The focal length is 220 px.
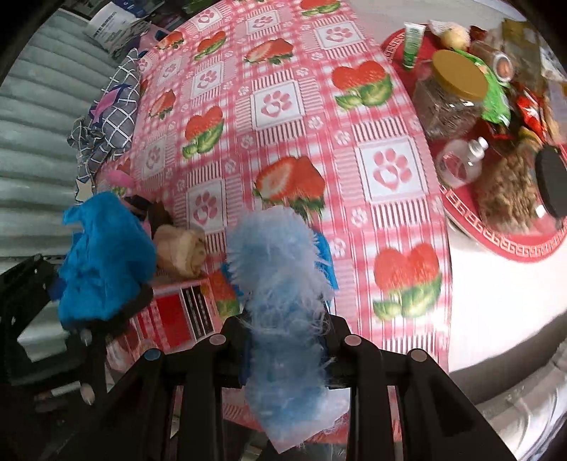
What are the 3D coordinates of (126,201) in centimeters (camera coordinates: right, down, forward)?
(-26.0, -6.7, 28.5)

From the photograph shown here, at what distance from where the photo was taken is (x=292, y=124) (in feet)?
0.835

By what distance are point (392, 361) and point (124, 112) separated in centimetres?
59.7

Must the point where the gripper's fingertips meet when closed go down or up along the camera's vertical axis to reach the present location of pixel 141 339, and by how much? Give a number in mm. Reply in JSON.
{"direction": "down", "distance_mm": 55}

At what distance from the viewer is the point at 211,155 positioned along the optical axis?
0.292 metres

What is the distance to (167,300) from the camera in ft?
0.681

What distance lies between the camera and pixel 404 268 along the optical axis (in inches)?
8.38

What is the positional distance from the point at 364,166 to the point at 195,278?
0.258 meters

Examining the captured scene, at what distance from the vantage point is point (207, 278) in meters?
0.288

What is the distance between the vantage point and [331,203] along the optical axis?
239mm

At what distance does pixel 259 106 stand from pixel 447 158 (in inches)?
14.20

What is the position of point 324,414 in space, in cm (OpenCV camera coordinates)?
(1.9, 8.4, 8.2)

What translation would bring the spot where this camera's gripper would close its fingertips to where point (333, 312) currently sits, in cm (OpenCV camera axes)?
(5.4, 4.4, 10.8)

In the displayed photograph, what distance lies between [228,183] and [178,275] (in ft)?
0.471

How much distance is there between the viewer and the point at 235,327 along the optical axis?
0.090m

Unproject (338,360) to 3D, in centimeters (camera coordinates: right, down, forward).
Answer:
(2.1, 4.7, 7.6)

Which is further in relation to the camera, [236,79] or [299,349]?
[236,79]

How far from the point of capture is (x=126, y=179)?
32.6 centimetres

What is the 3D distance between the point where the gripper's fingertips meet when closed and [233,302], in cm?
17.1

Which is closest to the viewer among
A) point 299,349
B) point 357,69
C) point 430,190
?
point 299,349

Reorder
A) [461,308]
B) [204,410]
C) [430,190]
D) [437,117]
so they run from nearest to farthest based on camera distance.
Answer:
[204,410] → [430,190] → [437,117] → [461,308]

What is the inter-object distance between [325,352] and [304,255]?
0.047 meters

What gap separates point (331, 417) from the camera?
85 mm

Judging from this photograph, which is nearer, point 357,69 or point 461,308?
point 357,69

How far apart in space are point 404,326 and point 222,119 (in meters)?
0.376

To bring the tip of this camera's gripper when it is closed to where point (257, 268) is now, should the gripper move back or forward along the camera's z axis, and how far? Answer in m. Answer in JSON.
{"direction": "back", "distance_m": 0.022}
